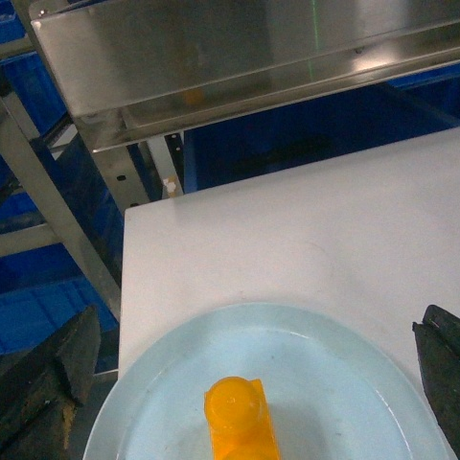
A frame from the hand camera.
What's the distance from the claw tips to the yellow block (centimeters)? A rough figure will do.
=> The fingertips are 9 centimetres from the yellow block.
